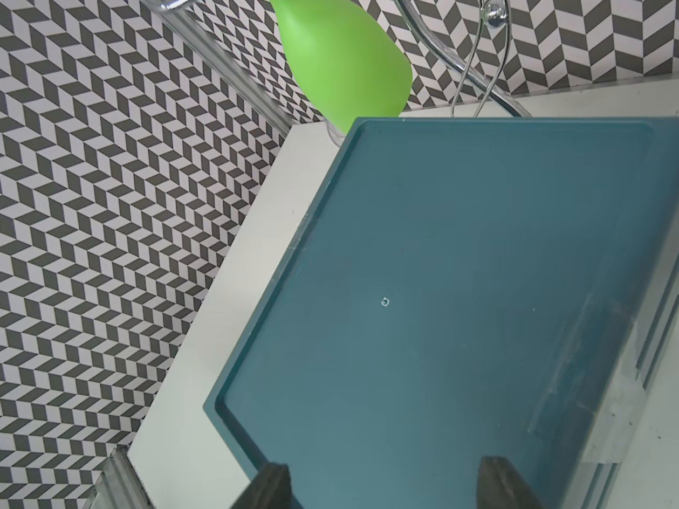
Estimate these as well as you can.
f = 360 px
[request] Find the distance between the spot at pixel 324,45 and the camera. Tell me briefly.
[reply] Around 26.8 centimeters.
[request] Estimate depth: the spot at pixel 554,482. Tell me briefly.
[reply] It's roughly 11.2 centimeters from the lens.
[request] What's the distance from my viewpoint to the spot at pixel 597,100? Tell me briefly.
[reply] Depth: 40.5 centimeters.
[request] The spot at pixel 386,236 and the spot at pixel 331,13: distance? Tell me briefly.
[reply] approx 17.3 centimeters
